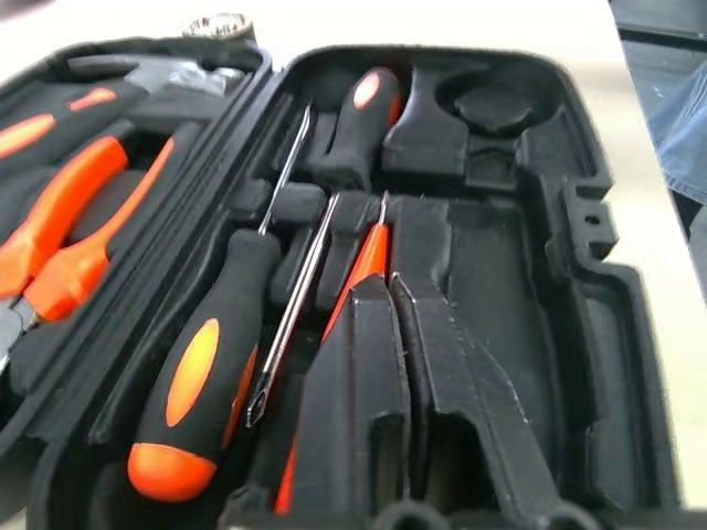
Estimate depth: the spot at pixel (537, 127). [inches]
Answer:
7.3 inches
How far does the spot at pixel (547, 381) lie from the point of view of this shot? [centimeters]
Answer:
12.9 centimeters
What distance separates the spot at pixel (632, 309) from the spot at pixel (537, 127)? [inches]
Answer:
3.9 inches
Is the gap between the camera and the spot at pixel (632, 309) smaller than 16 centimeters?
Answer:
yes
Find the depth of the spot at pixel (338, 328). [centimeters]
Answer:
7.0 centimeters
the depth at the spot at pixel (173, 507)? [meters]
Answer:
0.109 meters
